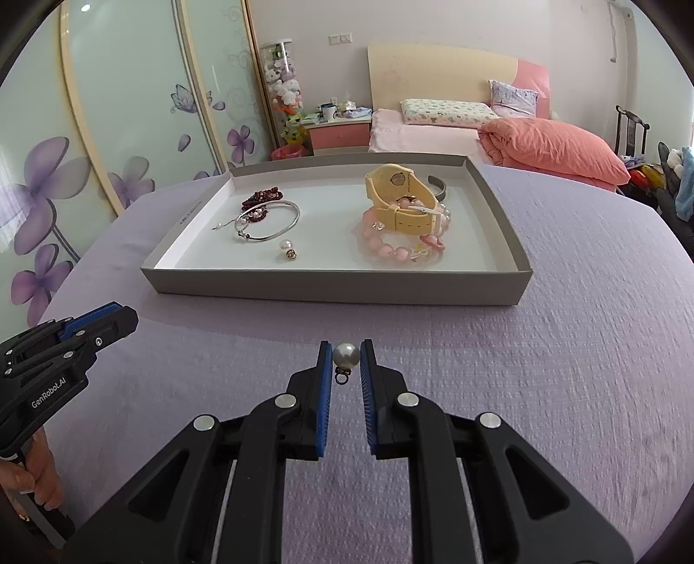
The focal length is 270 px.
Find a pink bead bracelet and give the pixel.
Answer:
(390,247)

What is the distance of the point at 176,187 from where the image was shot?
0.435 meters

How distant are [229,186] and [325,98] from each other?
6.421 feet

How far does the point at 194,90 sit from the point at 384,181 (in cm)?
154.5

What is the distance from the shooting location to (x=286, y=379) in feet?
0.507

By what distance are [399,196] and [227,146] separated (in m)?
1.651

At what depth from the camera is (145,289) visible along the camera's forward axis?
232 millimetres

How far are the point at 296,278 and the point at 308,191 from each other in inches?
6.79

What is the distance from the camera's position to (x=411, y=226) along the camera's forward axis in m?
0.198

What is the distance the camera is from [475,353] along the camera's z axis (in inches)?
5.89

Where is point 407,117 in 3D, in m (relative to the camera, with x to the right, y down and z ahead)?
(0.384, -1.036, 1.431)

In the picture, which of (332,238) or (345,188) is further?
(345,188)

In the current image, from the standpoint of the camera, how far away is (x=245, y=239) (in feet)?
0.850

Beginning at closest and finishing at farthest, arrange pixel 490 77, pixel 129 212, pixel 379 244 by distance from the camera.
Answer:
pixel 379 244 → pixel 129 212 → pixel 490 77

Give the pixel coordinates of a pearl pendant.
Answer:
[345,356]

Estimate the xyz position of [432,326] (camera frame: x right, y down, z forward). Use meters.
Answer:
(0.056, 0.029, 0.168)

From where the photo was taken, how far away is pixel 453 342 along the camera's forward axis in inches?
6.20

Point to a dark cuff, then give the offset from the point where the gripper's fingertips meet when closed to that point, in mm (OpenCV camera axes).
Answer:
(438,185), offset (106, -149, 155)

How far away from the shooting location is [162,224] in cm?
33.1

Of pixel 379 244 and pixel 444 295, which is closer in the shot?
pixel 444 295
